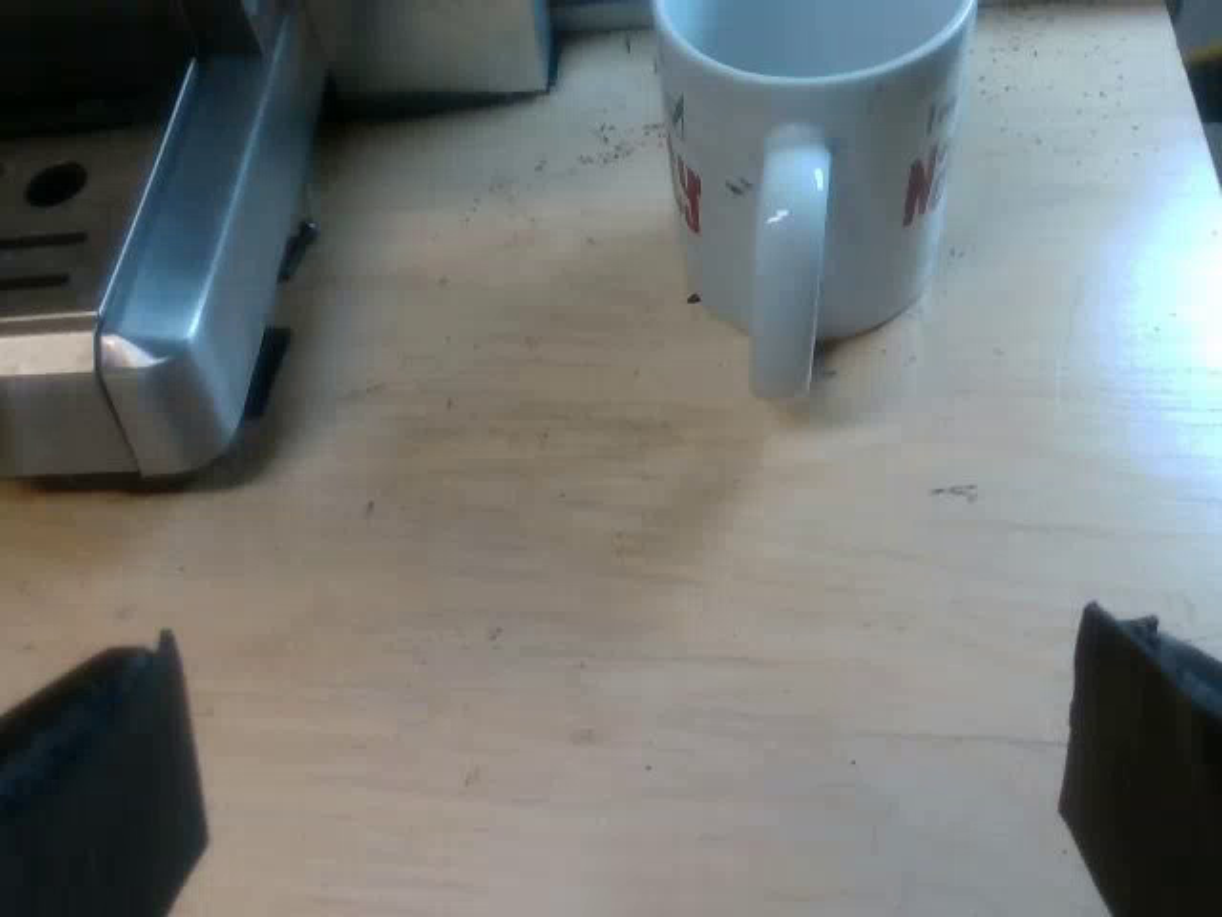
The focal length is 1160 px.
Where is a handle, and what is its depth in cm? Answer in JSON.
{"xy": [795, 186], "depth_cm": 27.4}
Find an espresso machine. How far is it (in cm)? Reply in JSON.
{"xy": [159, 119], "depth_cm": 36.0}
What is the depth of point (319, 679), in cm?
31.1
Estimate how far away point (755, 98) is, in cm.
27.8
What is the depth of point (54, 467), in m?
0.334
